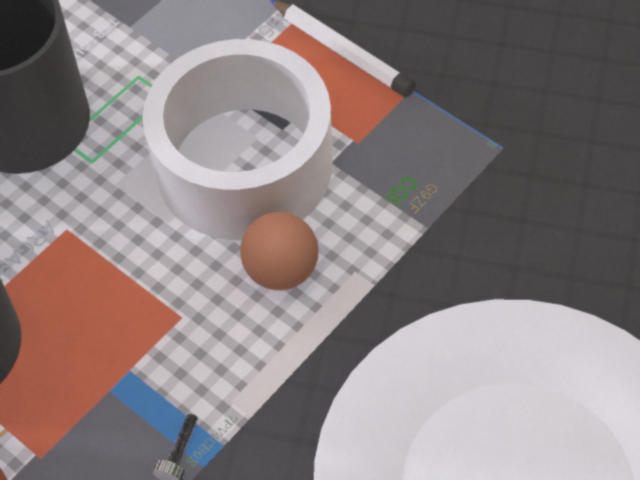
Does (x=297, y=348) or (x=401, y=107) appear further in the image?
(x=401, y=107)

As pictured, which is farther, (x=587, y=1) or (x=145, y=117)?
(x=587, y=1)

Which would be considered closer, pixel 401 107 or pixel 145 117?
pixel 145 117

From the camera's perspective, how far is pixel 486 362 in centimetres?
66.9

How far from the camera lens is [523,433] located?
653 millimetres

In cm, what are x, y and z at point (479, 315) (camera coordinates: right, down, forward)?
(7.9, 3.7, 67.7)

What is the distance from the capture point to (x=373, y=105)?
0.76 metres

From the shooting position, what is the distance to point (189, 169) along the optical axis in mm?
686

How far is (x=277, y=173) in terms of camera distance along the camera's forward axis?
683 mm

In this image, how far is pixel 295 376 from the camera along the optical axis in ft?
2.22

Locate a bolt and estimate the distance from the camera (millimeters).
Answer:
(177, 452), 648 millimeters

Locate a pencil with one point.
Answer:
[347,49]

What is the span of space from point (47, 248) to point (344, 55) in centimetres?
19.9

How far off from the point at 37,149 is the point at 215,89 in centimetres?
10.1

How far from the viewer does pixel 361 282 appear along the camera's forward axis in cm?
70.4

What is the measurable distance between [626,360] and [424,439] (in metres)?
0.11

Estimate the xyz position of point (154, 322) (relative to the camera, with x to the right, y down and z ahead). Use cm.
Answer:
(-8.4, 4.2, 69.6)

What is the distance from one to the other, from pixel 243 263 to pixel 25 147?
0.459 feet

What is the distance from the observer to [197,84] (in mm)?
734
